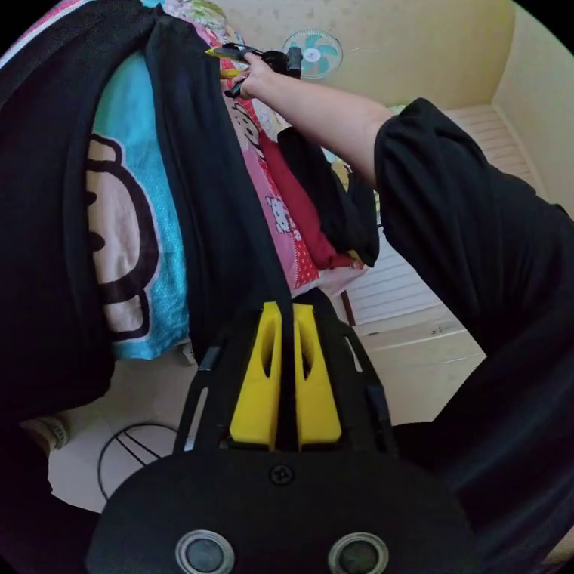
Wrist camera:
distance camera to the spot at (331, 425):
6.0 cm
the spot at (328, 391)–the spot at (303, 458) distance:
2.9 cm
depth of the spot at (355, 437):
5.5 cm
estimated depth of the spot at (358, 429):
5.7 cm
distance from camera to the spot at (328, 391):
7.1 cm
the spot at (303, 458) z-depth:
4.5 cm
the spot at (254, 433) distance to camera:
5.7 cm
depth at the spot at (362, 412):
6.2 cm
